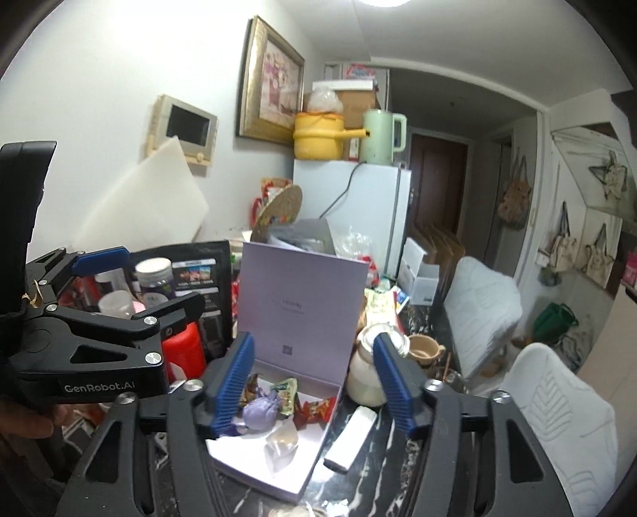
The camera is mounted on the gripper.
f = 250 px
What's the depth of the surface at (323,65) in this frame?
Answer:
around 1.247 m
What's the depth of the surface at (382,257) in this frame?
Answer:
around 1.043 m
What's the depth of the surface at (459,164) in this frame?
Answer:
around 3.040 m
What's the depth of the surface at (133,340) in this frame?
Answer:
around 0.085 m
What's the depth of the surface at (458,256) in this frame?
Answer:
around 0.975 m
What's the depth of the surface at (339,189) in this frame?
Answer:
around 0.993 m
